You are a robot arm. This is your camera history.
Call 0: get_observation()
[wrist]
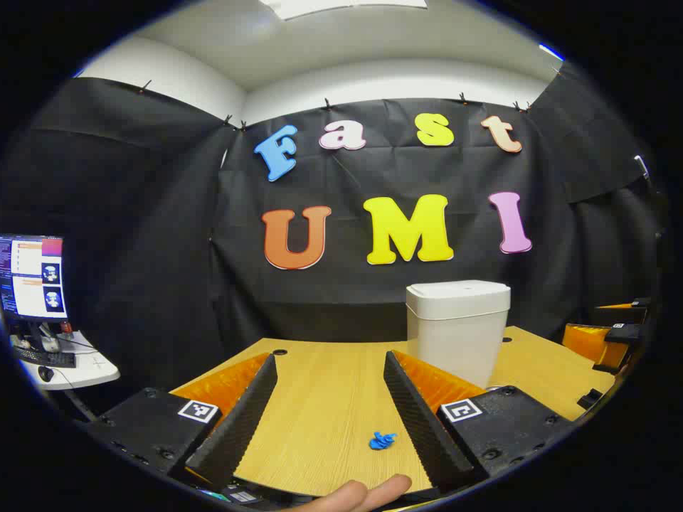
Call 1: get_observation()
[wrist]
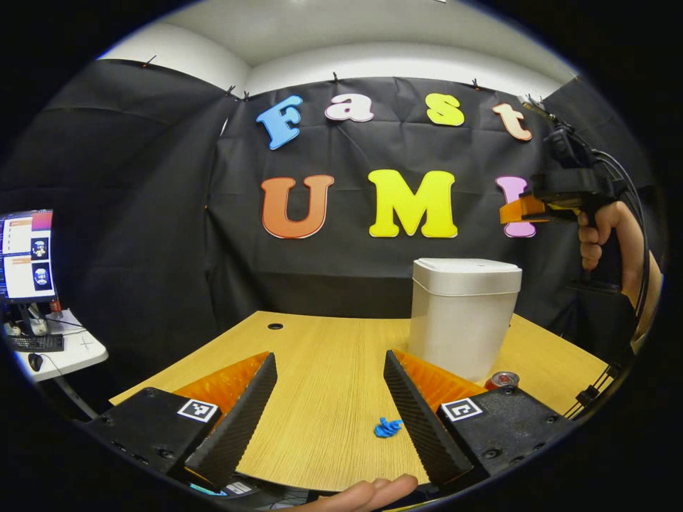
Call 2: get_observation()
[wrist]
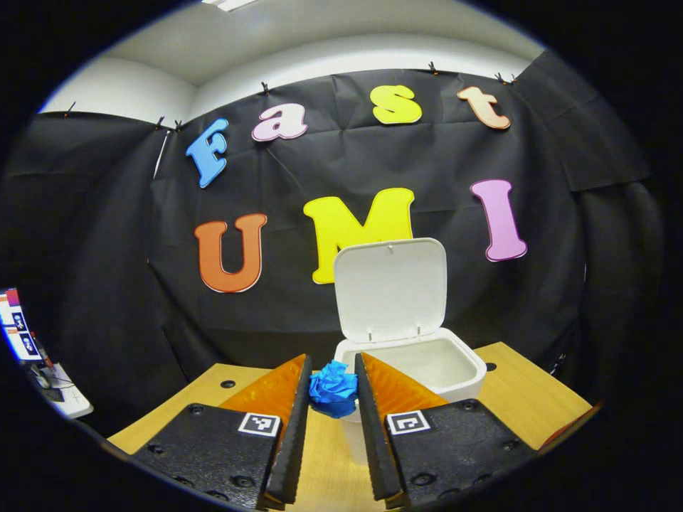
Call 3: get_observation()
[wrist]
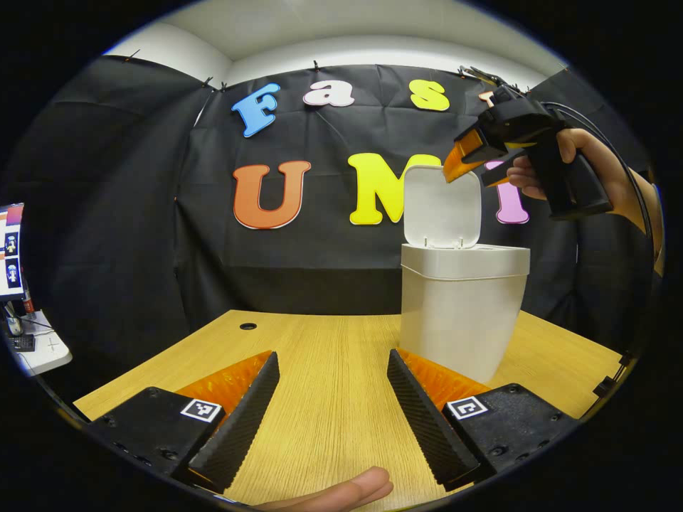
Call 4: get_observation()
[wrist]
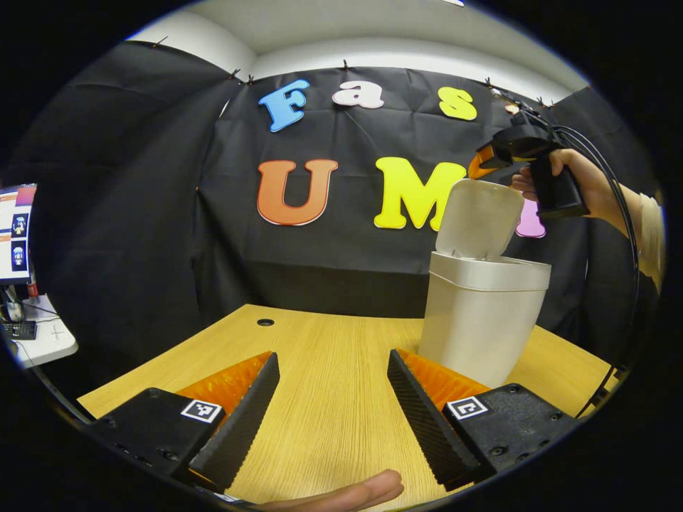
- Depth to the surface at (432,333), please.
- 353 millimeters
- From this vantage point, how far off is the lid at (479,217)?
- 392 millimeters
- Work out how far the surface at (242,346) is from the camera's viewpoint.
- 445 millimeters
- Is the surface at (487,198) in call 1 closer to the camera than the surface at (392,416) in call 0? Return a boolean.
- false
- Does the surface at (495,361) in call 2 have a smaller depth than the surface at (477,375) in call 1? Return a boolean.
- false
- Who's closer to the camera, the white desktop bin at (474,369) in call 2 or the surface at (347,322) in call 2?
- the white desktop bin at (474,369) in call 2
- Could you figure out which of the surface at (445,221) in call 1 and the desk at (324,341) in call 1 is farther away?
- the surface at (445,221) in call 1
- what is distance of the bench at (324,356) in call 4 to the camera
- 447 millimeters
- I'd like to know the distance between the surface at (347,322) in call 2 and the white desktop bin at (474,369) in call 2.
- 215 millimeters
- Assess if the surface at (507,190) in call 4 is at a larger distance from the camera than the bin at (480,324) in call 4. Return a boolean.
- true
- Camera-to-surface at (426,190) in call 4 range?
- 721 millimeters
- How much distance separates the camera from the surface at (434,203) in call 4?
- 723 millimeters
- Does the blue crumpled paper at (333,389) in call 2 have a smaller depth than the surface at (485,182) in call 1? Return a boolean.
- true
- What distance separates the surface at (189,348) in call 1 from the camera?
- 731 millimeters
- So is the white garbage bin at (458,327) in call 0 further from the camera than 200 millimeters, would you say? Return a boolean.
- true
